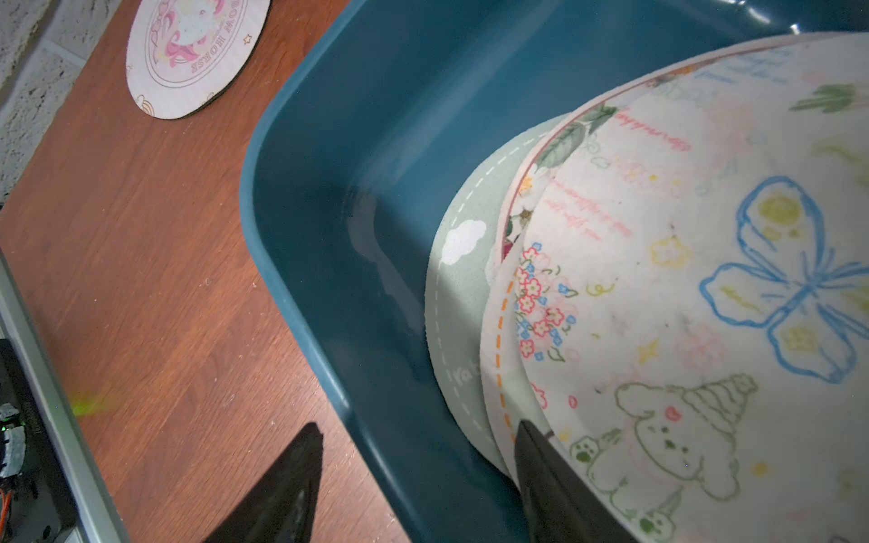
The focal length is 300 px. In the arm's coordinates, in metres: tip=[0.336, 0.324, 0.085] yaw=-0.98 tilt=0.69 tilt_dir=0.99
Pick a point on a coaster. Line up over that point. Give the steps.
Coaster: at (191, 42)
Going straight down, the gripper lands at: (456, 400)
Offset right in the image ≈ -0.227 m
Offset up in the image ≈ 0.251 m
Image right, in the arm's axes = (cos(yaw), sin(yaw)) = (cos(-0.98), sin(-0.98)) = (0.557, -0.830)
Image up, in the arm's axes = (-sin(yaw), cos(yaw)) = (0.830, 0.557)
Move = offset right × image right + offset up × image up = -0.227 × (0.557, -0.830) + 0.251 × (0.830, 0.557) = (0.082, 0.328) m
New position = tip + move = (0.336, 0.324) + (0.082, 0.328) = (0.418, 0.652) m
Length of the move = √(0.082² + 0.328²) = 0.338 m
Lined up before moving (within 0.02 m)? 0.338 ≥ 0.02, so no
